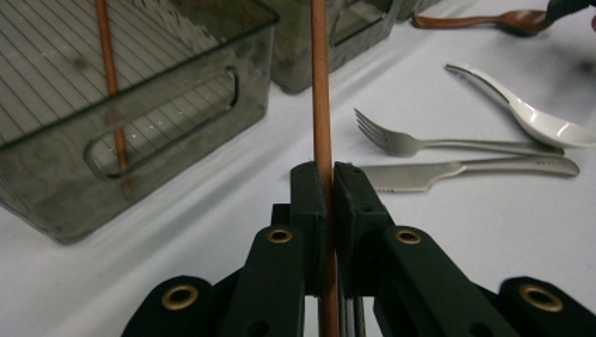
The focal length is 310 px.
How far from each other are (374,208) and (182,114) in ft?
0.588

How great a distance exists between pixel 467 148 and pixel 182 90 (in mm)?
215

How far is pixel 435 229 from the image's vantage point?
0.199 metres

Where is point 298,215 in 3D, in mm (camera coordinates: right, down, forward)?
(0, 12, 76)

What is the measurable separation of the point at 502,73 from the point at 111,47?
36.6 cm

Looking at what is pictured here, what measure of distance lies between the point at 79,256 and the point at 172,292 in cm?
14.0

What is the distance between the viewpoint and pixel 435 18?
338mm

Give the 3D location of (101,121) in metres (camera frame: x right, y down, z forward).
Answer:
(-0.079, -0.019, 0.122)

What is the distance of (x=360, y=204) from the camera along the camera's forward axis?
7.9cm

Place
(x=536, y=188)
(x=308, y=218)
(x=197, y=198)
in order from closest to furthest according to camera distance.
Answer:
1. (x=308, y=218)
2. (x=197, y=198)
3. (x=536, y=188)

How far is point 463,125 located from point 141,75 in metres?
0.264

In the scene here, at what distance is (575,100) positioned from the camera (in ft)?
0.998

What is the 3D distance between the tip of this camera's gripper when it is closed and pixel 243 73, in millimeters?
96

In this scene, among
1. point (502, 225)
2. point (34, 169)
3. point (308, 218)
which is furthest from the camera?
point (502, 225)

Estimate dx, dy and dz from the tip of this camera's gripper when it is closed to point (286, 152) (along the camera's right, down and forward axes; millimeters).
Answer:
(-18, -19, 101)

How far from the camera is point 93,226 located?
0.163 m

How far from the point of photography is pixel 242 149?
0.692ft

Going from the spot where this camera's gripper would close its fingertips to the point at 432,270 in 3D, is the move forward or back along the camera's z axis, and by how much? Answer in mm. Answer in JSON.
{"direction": "back", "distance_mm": 54}

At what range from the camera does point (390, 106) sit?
257 mm

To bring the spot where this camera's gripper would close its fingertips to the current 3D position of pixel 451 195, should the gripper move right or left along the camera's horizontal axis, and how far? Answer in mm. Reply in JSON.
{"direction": "right", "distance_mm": 100}

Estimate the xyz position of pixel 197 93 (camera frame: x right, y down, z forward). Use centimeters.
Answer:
(-7.6, -5.7, 23.0)

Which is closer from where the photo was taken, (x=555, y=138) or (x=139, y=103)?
(x=139, y=103)

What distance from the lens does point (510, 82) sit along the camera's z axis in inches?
12.02

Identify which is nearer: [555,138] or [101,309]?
[101,309]

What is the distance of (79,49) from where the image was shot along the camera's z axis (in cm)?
23.7

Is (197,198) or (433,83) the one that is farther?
(433,83)

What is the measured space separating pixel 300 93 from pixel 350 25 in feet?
0.387
